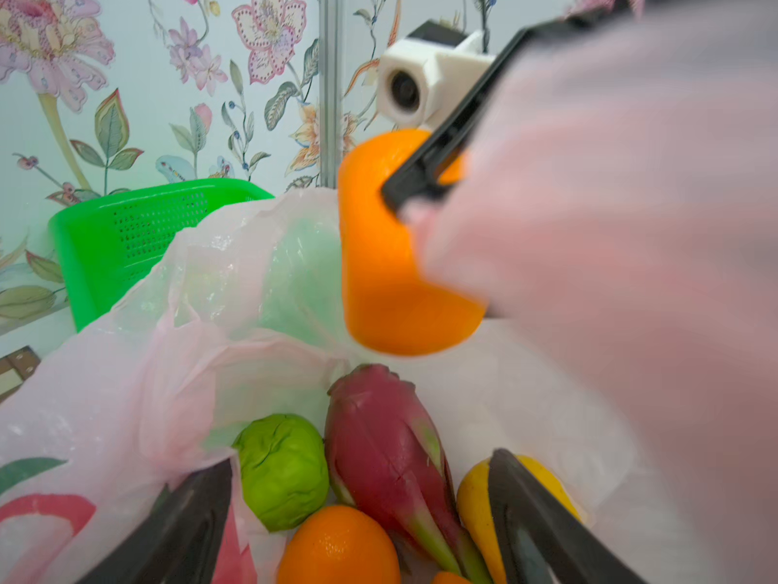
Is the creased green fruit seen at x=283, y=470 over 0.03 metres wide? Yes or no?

yes

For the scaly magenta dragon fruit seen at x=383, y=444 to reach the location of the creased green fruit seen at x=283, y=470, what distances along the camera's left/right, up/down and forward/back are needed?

left 0.064 metres, down 0.012 metres, back 0.008 metres

